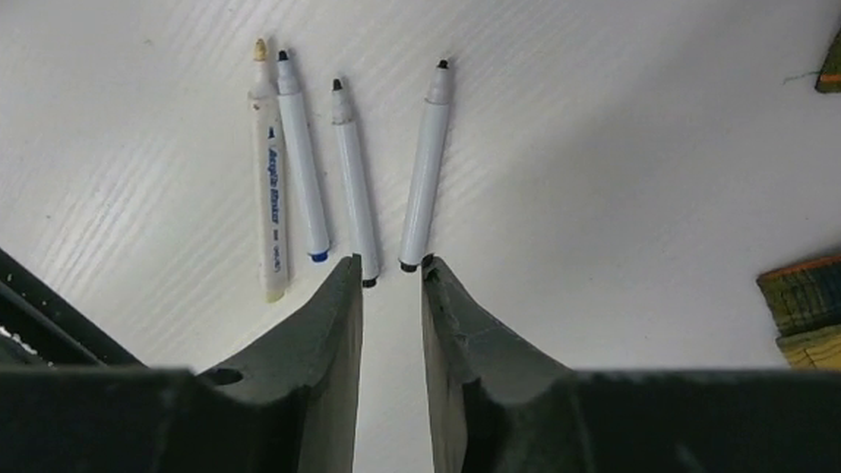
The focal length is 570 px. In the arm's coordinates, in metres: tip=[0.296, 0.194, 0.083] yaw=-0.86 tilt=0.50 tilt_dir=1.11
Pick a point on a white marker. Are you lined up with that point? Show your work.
White marker: pixel (342, 113)
Going straight down, the gripper lands at: (433, 167)
Offset right in the picture ≈ -0.034 m
Offset up in the picture ≈ 0.019 m
Picture right, in the arm's axes = (cos(yaw), sin(yaw)) = (cos(-0.86), sin(-0.86)) = (0.652, -0.758)
Picture up, in the arm's axes = (-sin(yaw), cos(yaw)) = (0.758, 0.652)
Move = offset right × picture right + offset up × picture up = -0.034 × (0.652, -0.758) + 0.019 × (0.758, 0.652) = (-0.008, 0.038) m
Target = tip + move = (0.296, 0.194) + (-0.008, 0.038) = (0.288, 0.232) m
Length of the move = √((-0.008)² + 0.038²) = 0.039 m
Lined up (within 0.02 m)? 0.039 ≥ 0.02, so no
